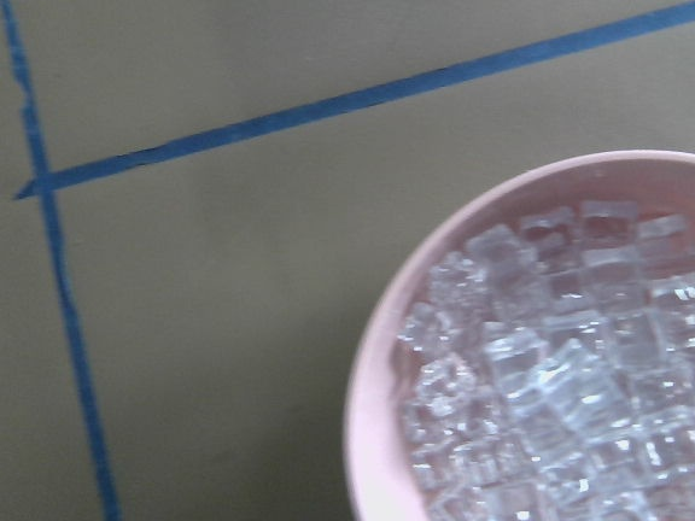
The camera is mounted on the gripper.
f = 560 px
A grasp on the ice seen at (607, 220) requires a jaw opening of about 2 cm.
The ice seen at (607, 220) is at a depth of 24 cm.
